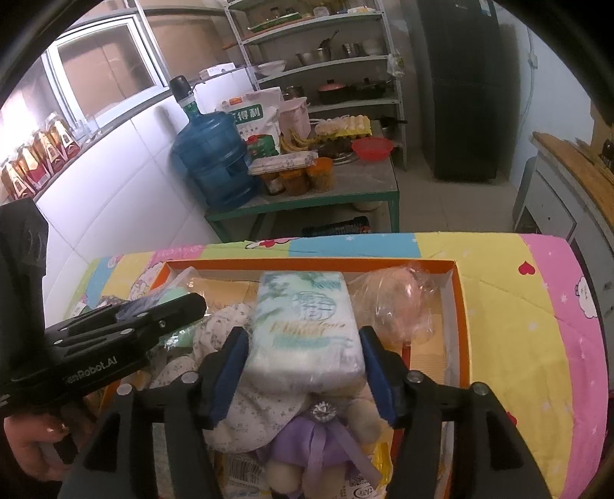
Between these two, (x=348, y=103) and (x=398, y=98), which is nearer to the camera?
(x=398, y=98)

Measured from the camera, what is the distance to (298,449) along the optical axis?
87 mm

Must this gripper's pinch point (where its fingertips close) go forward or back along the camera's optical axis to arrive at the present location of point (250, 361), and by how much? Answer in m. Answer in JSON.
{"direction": "back", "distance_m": 0.024}

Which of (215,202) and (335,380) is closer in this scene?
(335,380)

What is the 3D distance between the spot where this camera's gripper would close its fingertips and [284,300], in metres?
0.022

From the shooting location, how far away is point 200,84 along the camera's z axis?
2.744 ft

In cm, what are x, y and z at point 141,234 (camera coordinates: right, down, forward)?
(-55.8, -11.4, 66.3)

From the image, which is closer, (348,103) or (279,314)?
(279,314)

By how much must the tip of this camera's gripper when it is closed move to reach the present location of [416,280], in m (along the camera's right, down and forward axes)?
(0.073, -0.028, 0.014)

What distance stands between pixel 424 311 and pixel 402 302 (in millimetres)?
17

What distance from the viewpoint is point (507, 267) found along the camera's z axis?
0.163 meters

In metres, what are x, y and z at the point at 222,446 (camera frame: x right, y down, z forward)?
(-0.044, 0.096, 0.094)

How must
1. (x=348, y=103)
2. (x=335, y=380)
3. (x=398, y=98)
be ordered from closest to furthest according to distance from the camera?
(x=335, y=380) → (x=398, y=98) → (x=348, y=103)

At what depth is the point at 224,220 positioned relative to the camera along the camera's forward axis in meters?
1.107

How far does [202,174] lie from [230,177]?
115mm

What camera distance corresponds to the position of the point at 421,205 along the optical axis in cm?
138.3

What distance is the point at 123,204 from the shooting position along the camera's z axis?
580 millimetres

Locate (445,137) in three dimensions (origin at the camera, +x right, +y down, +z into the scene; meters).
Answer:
(0.968, -0.895, 1.212)

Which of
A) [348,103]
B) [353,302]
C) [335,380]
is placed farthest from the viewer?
[348,103]

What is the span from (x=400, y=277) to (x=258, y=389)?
0.111 meters

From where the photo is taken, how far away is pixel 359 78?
1.375 meters

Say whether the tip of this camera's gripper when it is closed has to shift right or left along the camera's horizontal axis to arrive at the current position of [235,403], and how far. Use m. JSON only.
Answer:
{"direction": "left", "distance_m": 0.037}

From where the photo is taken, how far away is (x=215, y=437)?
96 millimetres

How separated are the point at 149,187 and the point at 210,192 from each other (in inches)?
10.94

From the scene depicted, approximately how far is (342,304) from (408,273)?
0.185 feet

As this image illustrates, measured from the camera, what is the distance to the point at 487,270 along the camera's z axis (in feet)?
0.555

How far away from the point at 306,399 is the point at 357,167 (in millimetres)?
917
